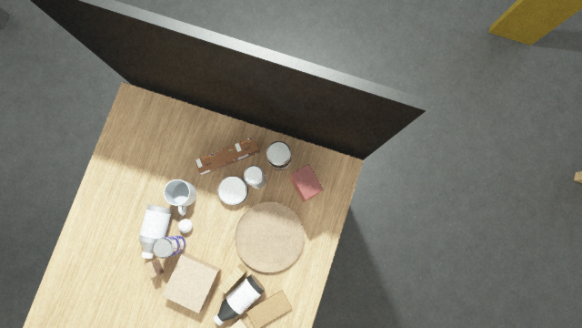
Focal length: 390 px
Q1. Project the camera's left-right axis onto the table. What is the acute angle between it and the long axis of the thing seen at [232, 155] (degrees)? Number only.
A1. 23

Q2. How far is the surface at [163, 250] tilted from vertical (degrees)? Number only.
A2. 90

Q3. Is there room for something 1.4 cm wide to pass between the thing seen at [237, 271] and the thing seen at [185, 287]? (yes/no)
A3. yes

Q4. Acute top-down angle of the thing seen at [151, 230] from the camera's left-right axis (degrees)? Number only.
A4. 78

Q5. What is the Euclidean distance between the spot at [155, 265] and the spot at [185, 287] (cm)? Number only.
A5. 10.5

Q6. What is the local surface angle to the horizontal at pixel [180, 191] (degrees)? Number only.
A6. 1

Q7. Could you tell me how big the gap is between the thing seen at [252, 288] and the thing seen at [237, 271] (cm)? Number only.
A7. 1.0

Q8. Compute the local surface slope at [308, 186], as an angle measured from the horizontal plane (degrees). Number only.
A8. 0

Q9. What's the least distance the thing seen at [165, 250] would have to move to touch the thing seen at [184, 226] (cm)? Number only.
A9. 1.4

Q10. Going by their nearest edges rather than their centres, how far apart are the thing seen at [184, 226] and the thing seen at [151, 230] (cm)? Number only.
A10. 2.7

